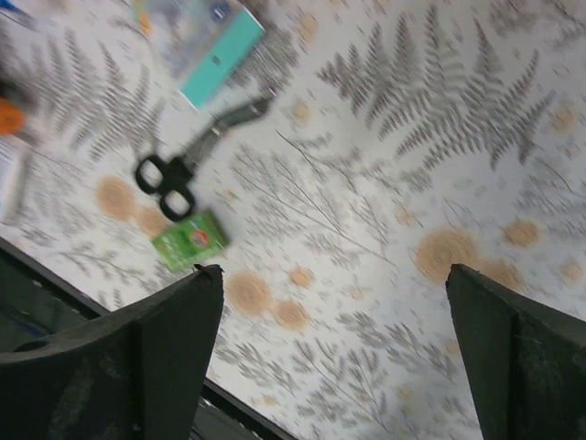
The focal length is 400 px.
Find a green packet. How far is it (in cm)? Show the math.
Pixel: (194, 240)
Endpoints: (179, 222), (201, 260)
Apparent span = sqrt((201 - 179)^2 + (260 - 222)^2) = 44 px
True span: about 3.6 cm
Distance from the camera = focal length * true span / apparent span = 400 * 3.6 / 44 = 32.7 cm
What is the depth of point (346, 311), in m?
0.332
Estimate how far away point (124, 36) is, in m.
0.309
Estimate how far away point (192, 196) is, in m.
0.333
